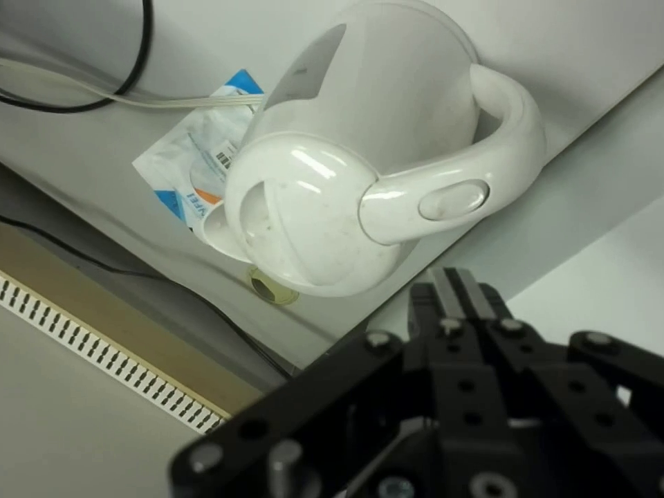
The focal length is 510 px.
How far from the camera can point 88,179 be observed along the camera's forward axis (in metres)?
0.662

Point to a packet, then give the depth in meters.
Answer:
(191, 153), 0.582 meters

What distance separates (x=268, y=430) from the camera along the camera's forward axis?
0.308 ft

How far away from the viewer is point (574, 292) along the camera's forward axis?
0.342 metres

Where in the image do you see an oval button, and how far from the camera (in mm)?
(454,200), 252 mm

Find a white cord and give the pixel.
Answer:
[191,103]

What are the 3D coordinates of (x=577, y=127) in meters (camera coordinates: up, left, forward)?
(0.103, -0.209, 0.422)

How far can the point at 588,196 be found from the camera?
358 mm

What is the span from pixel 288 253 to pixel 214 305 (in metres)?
0.457

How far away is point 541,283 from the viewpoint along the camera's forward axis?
347 mm

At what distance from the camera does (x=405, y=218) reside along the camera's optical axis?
259 mm

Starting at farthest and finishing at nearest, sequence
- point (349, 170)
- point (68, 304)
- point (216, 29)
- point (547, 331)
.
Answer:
point (68, 304)
point (216, 29)
point (547, 331)
point (349, 170)

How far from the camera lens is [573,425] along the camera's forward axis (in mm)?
87

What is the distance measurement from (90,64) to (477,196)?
1.598 feet

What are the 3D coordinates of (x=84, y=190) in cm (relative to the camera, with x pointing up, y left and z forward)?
(7.6, 32.0, 67.6)

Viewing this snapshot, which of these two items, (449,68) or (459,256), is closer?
(449,68)

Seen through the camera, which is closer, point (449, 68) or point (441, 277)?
point (441, 277)

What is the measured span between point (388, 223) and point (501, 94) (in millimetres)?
126

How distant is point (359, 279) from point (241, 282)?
1.345 ft

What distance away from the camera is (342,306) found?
0.644m
